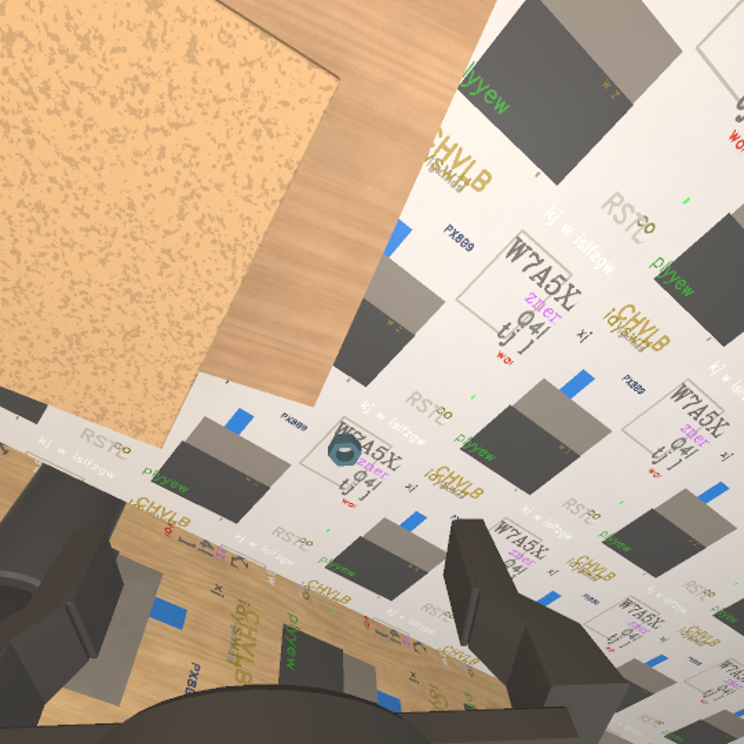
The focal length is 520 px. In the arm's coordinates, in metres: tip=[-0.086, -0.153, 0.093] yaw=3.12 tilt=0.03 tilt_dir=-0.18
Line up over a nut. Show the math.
Nut: pixel (345, 456)
Going straight down, the gripper lands at: (308, 290)
Gap right in the picture ~ 0.021 m
Gap up in the picture ~ -0.118 m
Picture right, in the arm's axes = (cos(yaw), sin(yaw)) = (cos(3.12), sin(3.12)) = (-1.000, 0.022)
Picture up, in the arm's axes = (-sin(yaw), cos(yaw)) = (-0.022, -1.000)
Move = gap right * picture right + gap up * picture up = 0.021 * (-1.000, 0.022) + (-0.118) * (-0.022, -1.000) = (-0.018, 0.118) m
Target = tip + move = (-0.086, -0.153) + (-0.018, 0.118) = (-0.104, -0.035) m
Length of the move = sqrt((-0.018)**2 + 0.118**2) = 0.119 m
Already lined up (within 0.02 m)? 0.119 >= 0.02, so no
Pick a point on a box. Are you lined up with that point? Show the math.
Box: pixel (94, 193)
Going straight down, the gripper lands at: (308, 290)
Gap right in the picture ~ -0.077 m
Gap up in the picture ~ 0.067 m
Picture right, in the arm's axes = (cos(yaw), sin(yaw)) = (cos(3.12), sin(3.12)) = (-1.000, 0.022)
Picture up, in the arm's axes = (-sin(yaw), cos(yaw)) = (-0.022, -1.000)
Move = gap right * picture right + gap up * picture up = -0.077 * (-1.000, 0.022) + 0.067 * (-0.022, -1.000) = (0.076, -0.069) m
Target = tip + move = (-0.086, -0.153) + (0.076, -0.069) = (-0.010, -0.222) m
Length of the move = sqrt(0.076**2 + (-0.069)**2) = 0.103 m
Lined up (within 0.02 m)? 0.103 >= 0.02, so no
